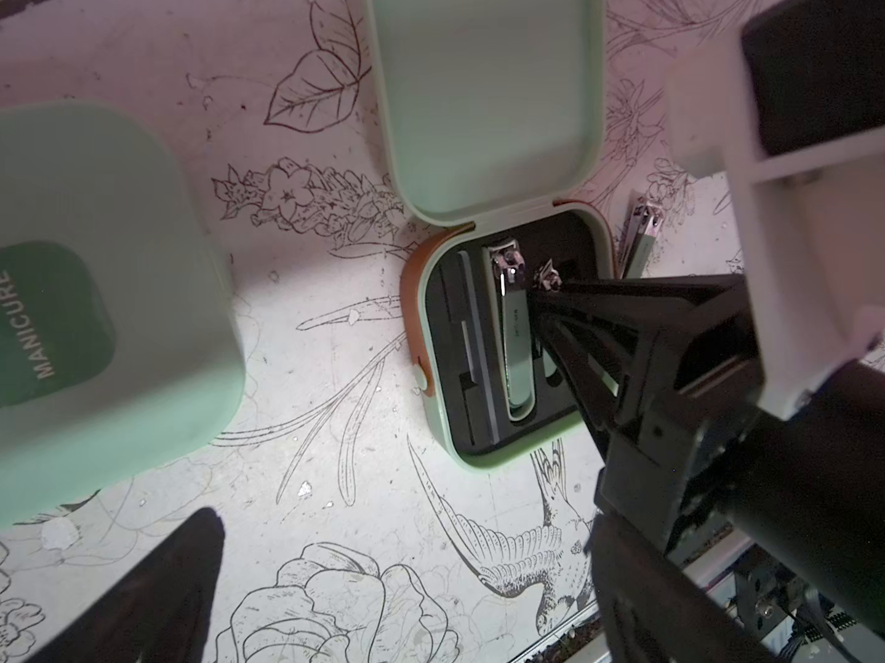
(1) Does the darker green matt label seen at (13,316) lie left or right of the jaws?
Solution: Confirmed: left.
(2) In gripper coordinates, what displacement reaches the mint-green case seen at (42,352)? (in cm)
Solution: It's 10.7 cm left, 2.1 cm up and 3.9 cm forward in the gripper's frame.
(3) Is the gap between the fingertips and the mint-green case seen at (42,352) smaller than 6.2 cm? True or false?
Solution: False.
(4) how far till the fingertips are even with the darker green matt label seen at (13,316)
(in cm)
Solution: 4.0 cm along the approach axis.
